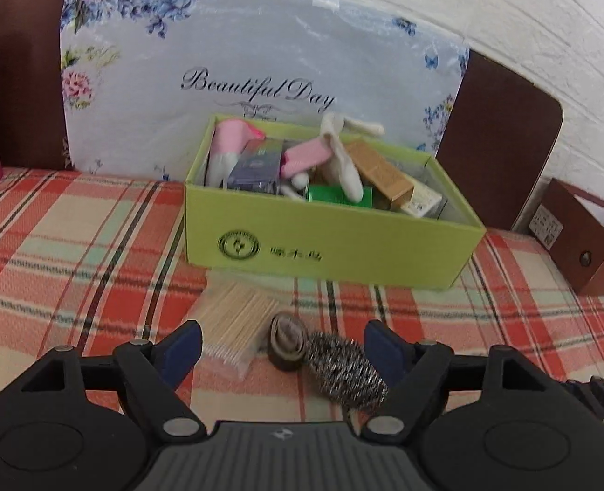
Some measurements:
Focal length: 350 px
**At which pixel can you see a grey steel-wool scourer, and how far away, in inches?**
(x=345, y=371), 9.3 inches

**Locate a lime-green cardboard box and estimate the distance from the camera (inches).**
(x=324, y=247), 12.0 inches

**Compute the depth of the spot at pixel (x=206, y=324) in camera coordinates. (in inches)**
10.0 inches

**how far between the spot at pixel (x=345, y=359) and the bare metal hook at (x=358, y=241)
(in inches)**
I don't see any bare metal hook in this image.

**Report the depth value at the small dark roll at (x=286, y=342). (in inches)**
10.0 inches

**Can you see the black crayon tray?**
No

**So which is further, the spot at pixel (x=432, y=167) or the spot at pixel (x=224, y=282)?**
The spot at pixel (x=432, y=167)

